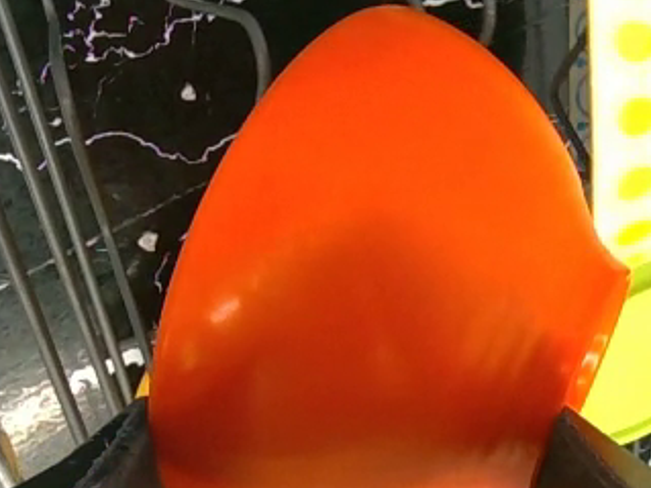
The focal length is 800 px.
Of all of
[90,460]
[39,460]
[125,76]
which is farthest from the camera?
[39,460]

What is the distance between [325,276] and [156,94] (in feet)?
0.493

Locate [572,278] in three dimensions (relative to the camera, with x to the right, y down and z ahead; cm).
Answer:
(4.0, 0.6, 12.7)

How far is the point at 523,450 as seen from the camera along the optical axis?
0.421 ft

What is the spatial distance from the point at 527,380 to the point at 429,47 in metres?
0.057

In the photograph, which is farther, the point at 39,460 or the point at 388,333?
the point at 39,460

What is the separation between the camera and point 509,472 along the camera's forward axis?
130 millimetres

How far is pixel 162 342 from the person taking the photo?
0.394 ft

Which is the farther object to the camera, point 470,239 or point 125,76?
point 125,76

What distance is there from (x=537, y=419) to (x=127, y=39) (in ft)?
0.559

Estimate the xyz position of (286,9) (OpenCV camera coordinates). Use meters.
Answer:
(-0.012, -0.072, 0.256)

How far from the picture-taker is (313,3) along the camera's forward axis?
0.258 meters

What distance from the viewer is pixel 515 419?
12.5 centimetres

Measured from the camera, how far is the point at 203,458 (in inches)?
4.83

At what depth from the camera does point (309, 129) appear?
0.121 meters

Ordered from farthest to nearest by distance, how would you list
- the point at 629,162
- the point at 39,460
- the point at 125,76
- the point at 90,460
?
the point at 39,460 > the point at 125,76 > the point at 629,162 > the point at 90,460

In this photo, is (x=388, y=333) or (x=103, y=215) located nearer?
(x=388, y=333)

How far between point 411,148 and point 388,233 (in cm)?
1.4

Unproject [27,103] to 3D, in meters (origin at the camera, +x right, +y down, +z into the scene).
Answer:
(-0.085, -0.040, 0.235)

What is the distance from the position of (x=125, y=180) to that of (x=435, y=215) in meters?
0.155

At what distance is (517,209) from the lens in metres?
0.125

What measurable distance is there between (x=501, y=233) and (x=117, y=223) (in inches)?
6.38

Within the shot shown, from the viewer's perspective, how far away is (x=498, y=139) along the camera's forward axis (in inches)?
5.04
